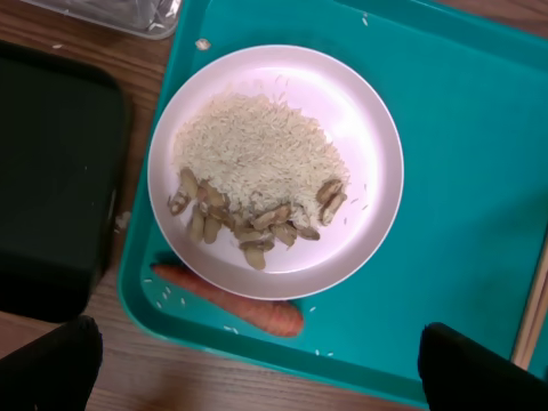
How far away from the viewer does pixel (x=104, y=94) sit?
0.272 m
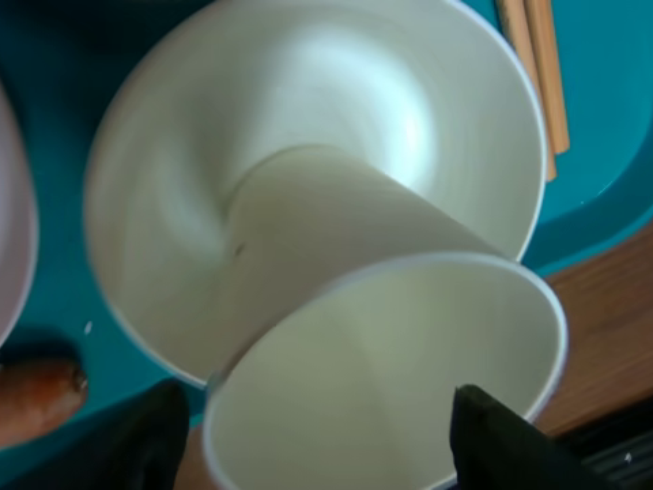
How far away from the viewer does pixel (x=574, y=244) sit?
0.190 m
